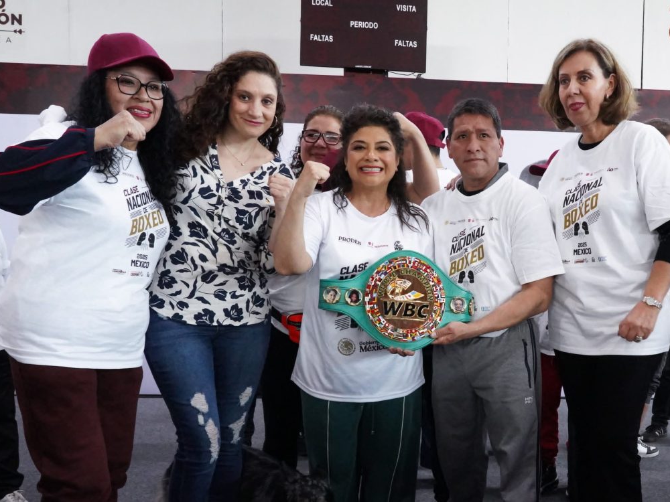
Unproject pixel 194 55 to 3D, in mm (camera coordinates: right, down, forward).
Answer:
(-1127, -1569, 5213)

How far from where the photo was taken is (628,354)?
6.52 feet

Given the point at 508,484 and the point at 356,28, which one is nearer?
the point at 508,484

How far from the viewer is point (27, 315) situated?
1.66m

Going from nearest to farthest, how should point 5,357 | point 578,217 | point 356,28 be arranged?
1. point 578,217
2. point 5,357
3. point 356,28

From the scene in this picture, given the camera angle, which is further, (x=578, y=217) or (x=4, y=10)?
(x=4, y=10)

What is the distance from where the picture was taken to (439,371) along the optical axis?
87.4 inches

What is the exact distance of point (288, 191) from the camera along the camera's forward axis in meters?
2.03

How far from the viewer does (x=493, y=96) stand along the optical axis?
518cm

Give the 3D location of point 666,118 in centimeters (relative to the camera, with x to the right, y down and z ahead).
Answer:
(267, -107, 515)

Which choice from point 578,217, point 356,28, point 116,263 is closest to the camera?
point 116,263

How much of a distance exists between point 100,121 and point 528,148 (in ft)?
13.1

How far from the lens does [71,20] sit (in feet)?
16.8

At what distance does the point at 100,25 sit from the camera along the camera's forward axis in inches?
203

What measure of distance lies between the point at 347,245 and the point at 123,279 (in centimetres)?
70

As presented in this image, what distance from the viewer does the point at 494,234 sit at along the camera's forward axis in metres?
2.15

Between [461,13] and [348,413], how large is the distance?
14.0 ft

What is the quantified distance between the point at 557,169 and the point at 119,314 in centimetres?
153

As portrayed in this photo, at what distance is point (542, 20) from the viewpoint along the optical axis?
5.36 m

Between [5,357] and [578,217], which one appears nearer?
[578,217]

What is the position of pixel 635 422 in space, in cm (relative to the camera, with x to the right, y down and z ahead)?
(95, 54, 202)

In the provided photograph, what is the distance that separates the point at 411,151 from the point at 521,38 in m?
3.40

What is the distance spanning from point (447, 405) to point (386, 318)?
1.38 ft
